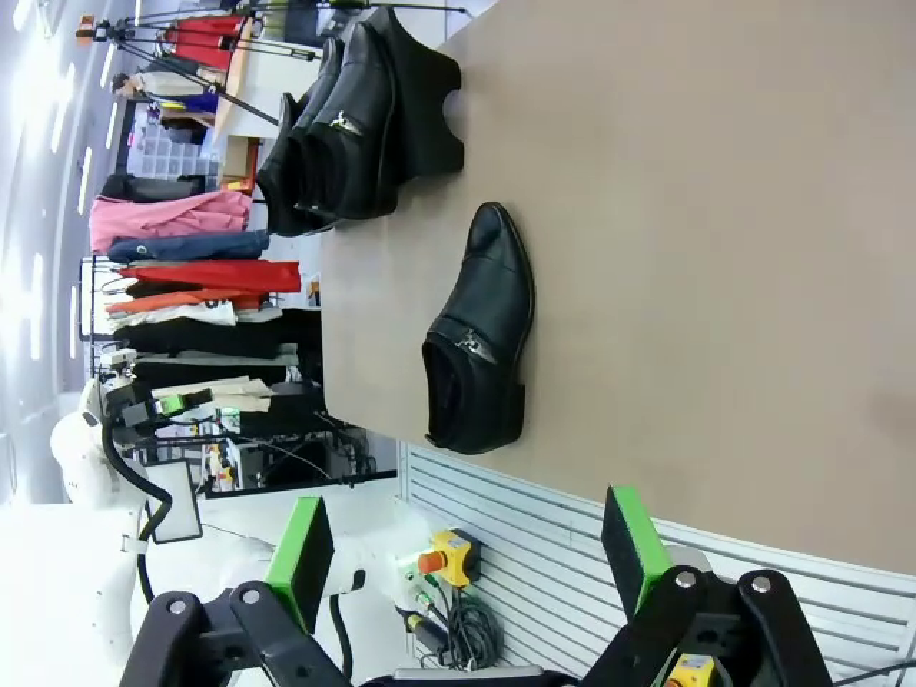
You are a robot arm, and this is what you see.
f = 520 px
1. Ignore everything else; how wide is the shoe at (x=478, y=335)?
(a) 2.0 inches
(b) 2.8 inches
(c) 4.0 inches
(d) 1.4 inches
(c)
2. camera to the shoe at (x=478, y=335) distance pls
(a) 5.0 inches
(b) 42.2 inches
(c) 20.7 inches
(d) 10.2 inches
(c)
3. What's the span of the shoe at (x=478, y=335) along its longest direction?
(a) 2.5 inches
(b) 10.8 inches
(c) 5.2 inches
(b)
